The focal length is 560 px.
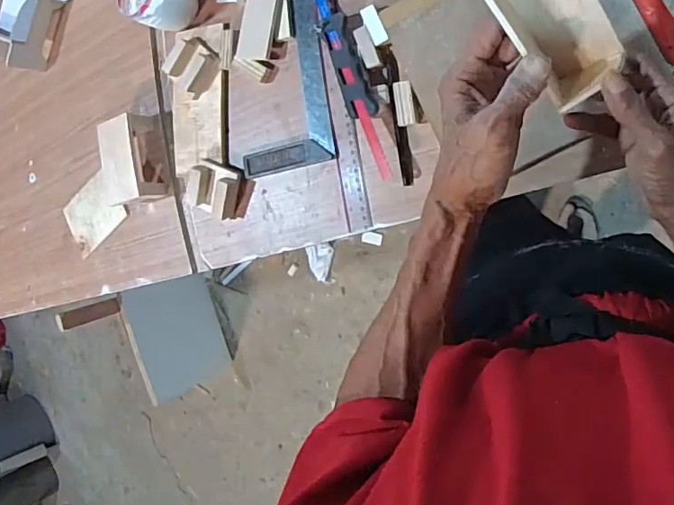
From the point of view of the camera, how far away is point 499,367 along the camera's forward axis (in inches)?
12.89

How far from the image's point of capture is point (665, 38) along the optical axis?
1.369ft

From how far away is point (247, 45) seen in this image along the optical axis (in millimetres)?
598

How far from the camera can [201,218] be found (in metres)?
0.675

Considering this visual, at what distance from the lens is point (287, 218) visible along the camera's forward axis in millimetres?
626

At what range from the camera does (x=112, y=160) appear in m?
0.652

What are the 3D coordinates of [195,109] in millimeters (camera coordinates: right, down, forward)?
(-177, -166, 642)

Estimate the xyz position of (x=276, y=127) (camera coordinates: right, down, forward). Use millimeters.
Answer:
(-70, -137, 612)

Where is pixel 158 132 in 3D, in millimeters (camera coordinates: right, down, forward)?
(-239, -147, 688)

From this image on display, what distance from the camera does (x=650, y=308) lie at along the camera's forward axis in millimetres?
373

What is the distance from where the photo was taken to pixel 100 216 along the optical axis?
0.740 metres

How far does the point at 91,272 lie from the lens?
774 mm
